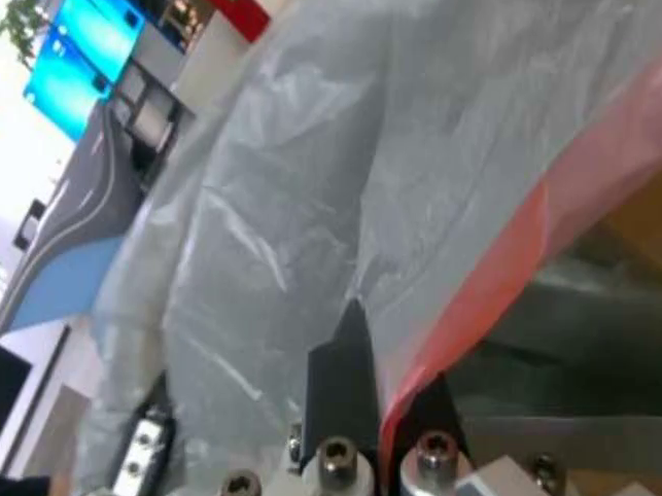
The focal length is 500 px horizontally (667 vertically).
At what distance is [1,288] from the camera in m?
5.420

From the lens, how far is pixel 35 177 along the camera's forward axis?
5.658 metres

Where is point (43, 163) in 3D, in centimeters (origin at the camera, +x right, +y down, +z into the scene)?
(-326.3, -72.3, 570.7)

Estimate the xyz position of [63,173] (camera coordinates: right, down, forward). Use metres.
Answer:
(-3.023, -0.632, 5.678)

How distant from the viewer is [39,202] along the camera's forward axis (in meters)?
5.649

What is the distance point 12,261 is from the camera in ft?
17.997

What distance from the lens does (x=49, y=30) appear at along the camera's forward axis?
5752 millimetres

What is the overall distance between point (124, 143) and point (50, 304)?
160.9 cm

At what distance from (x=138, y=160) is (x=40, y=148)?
3.445 feet

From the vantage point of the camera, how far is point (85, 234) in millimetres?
5402

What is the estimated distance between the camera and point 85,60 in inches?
232.32

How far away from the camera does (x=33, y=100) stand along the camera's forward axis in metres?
5.671

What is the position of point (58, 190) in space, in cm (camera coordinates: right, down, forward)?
(-303.9, -47.7, 559.1)

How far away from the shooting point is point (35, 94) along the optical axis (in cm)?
568.5
